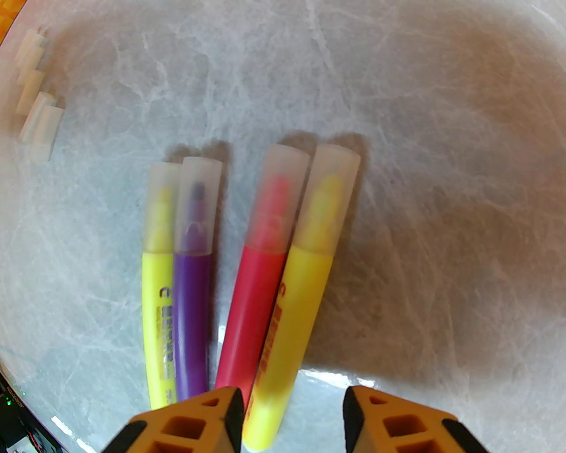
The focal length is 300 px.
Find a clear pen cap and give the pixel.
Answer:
[329,195]

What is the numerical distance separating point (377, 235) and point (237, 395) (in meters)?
0.07

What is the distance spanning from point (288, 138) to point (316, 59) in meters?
0.04

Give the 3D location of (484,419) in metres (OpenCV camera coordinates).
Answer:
(0.099, 0.087, 0.100)

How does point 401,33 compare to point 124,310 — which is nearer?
point 401,33

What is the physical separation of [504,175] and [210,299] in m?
0.13

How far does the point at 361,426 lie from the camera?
67 mm

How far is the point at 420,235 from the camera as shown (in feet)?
0.33

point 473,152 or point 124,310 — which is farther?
point 124,310

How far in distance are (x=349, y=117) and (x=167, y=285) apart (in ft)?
0.31

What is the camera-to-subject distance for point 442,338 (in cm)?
10.2

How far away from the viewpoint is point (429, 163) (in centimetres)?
9.7

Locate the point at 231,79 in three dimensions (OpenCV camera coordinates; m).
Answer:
(-0.022, -0.068, 0.108)

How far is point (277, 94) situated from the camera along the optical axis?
105mm

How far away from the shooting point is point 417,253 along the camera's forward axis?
3.98 inches

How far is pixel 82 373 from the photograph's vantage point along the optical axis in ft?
0.48

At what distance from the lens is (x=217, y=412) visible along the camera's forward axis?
70 millimetres
